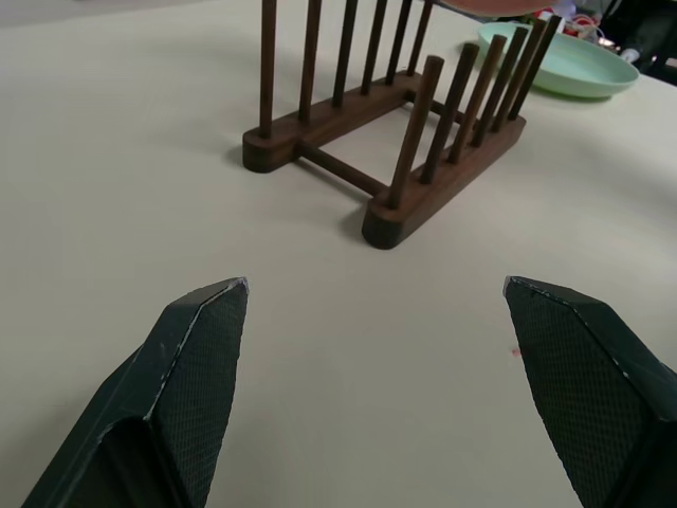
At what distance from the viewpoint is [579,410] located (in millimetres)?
72

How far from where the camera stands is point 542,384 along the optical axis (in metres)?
0.086

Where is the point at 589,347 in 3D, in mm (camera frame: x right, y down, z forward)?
(42, 15, 70)

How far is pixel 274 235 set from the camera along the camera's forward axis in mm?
219

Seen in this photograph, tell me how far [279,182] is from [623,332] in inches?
8.39

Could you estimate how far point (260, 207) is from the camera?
23.5 cm

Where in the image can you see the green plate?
(560, 69)

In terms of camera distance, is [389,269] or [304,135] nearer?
[389,269]

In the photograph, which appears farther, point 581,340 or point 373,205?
point 373,205

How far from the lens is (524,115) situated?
392 mm

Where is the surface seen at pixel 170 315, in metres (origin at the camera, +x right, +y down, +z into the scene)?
(-0.030, 0.011, 0.074)

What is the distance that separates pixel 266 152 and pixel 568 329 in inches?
8.42

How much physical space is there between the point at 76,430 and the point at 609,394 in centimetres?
7.9

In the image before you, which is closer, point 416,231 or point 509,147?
point 416,231

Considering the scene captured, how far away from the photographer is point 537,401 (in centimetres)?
8.7

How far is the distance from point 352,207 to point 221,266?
0.290ft

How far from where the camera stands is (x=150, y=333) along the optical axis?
2.76 inches

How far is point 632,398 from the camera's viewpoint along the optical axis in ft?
0.199
